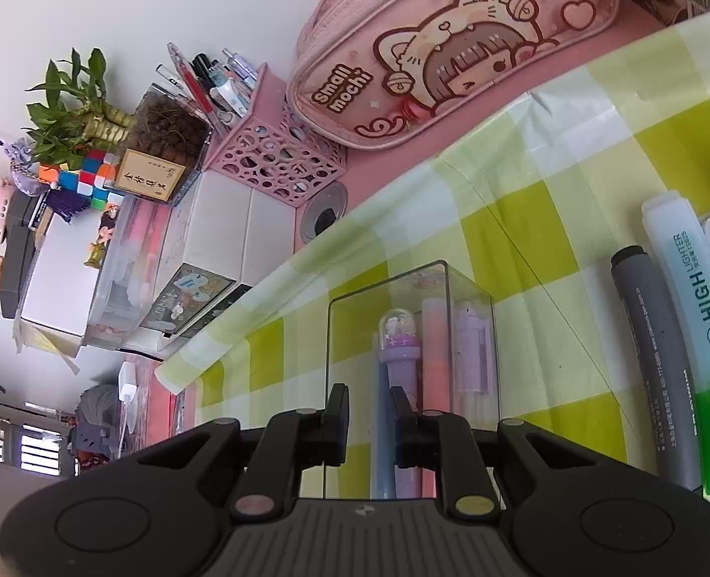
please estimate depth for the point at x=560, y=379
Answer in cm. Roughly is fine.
approx. 14 centimeters
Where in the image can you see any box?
x=411, y=280
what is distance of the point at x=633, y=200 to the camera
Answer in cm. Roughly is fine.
approx. 13 centimeters
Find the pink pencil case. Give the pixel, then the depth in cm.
x=451, y=44, 18 centimeters
